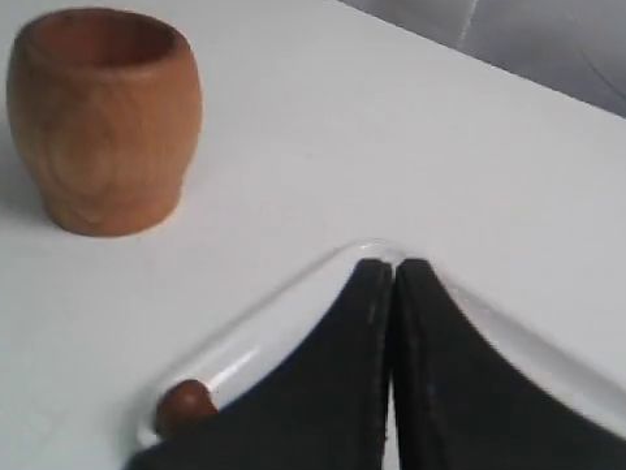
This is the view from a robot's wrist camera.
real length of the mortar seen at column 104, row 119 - 13.8 cm.
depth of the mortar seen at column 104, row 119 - 33.5 cm.
